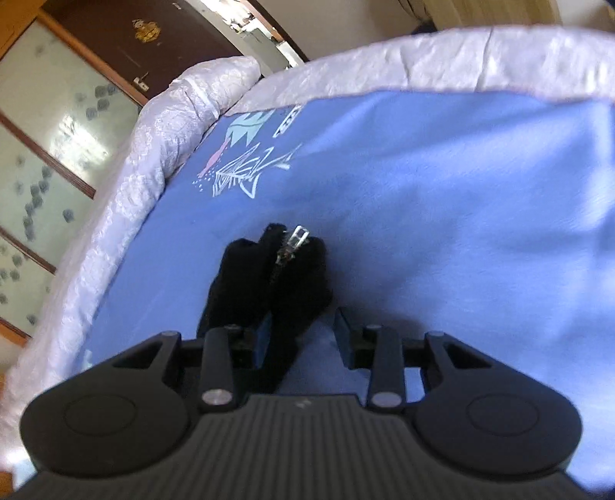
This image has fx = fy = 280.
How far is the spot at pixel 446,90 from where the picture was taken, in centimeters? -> 20.5 centimeters.
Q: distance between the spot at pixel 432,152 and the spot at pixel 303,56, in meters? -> 2.026 meters.
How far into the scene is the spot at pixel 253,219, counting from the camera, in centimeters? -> 29.6 centimeters.
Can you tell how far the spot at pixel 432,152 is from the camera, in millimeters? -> 186 millimeters.
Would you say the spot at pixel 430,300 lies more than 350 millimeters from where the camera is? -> No.
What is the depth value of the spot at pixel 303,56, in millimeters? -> 1744 millimeters.
